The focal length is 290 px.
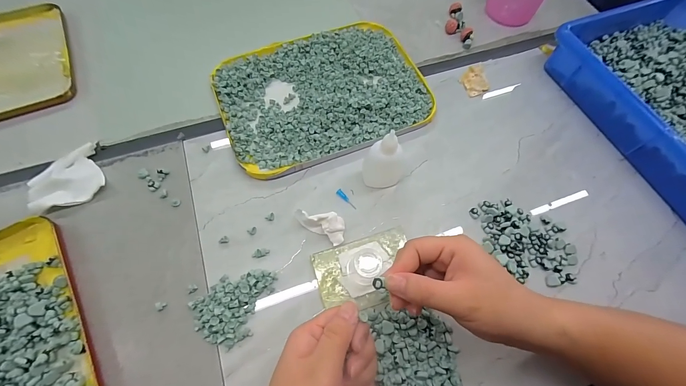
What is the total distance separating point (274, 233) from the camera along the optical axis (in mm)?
330

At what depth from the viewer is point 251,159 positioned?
0.358m

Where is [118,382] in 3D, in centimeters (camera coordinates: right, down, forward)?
(-20.8, 17.5, 27.2)

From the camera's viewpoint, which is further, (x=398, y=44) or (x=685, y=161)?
(x=398, y=44)

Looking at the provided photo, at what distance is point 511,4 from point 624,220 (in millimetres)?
348

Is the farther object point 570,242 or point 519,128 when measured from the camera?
point 519,128

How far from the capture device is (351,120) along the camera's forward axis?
37.8cm

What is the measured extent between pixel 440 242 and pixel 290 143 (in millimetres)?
222

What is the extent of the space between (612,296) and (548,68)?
0.318 metres

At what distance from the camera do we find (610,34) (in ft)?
1.447

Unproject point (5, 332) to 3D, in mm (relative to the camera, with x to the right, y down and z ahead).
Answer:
(-317, 131, 276)

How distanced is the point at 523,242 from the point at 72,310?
465 mm

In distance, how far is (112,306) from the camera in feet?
0.956

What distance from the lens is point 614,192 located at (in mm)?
358

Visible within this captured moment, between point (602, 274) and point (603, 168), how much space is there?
0.141 meters

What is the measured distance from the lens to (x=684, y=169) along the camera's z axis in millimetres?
323

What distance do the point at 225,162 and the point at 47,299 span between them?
0.215m

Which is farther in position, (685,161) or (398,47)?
(398,47)

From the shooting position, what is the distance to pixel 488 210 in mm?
339

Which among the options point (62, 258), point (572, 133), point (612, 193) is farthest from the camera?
point (572, 133)

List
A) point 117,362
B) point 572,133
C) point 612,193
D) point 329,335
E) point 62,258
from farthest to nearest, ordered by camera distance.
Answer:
point 572,133
point 612,193
point 62,258
point 117,362
point 329,335

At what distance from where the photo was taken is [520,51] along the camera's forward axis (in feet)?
1.545

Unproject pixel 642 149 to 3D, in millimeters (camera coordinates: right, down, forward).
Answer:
(365, -52, 358)
